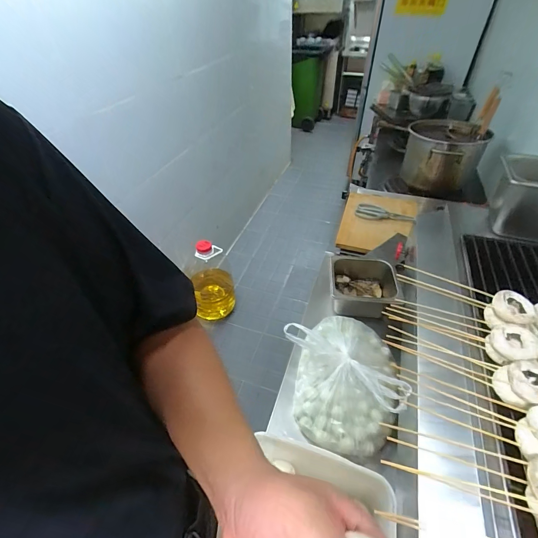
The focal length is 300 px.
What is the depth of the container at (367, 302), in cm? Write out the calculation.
Endpoints: (330, 290), (400, 290)
True span ≈ 18.7 cm
Apparent span = 400 − 330 = 70 px
Distance from the camera = focal length × true span ÷ apparent span = 300 × 18.7 ÷ 70 = 80.1 cm
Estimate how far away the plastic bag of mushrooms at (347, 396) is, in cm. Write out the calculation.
Endpoints: (349, 317), (349, 457)
True span ≈ 28.6 cm
Apparent span = 457 − 317 = 140 px
Distance from the camera = focal length × true span ÷ apparent span = 300 × 28.6 ÷ 140 = 61.3 cm
